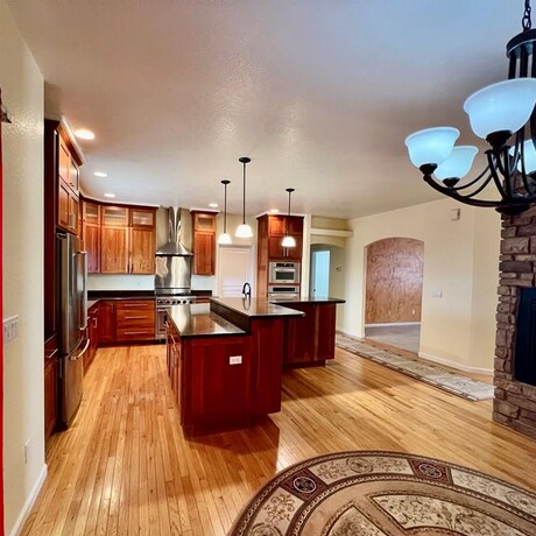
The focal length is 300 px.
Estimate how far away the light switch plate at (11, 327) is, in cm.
153.4
